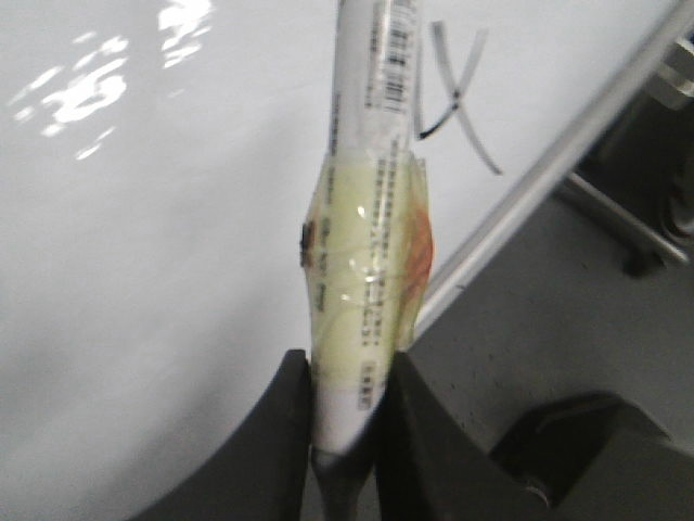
the surface at (627, 261) depth: 115.9 centimetres
depth reading for the surface at (297, 423): 8.4 centimetres
estimated depth of the surface at (528, 389): 106.3 centimetres
the surface at (637, 332) vs the surface at (162, 60) farther: The surface at (637, 332)
